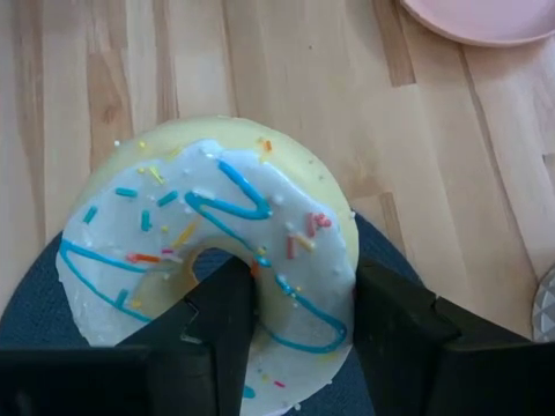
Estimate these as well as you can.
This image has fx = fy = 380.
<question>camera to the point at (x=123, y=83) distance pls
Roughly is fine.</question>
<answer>Depth: 0.35 meters.</answer>
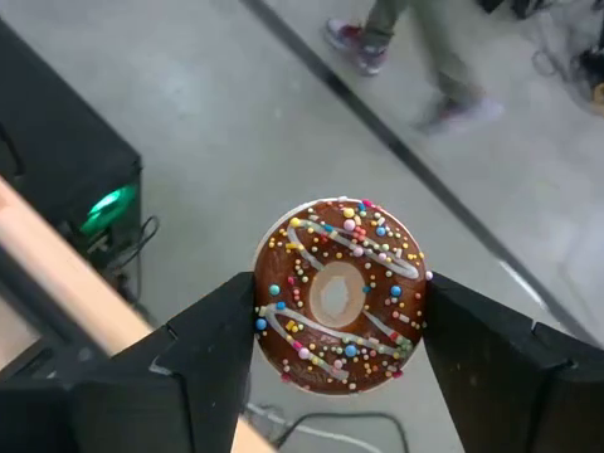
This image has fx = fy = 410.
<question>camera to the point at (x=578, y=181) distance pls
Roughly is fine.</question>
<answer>Depth: 1.81 meters.</answer>
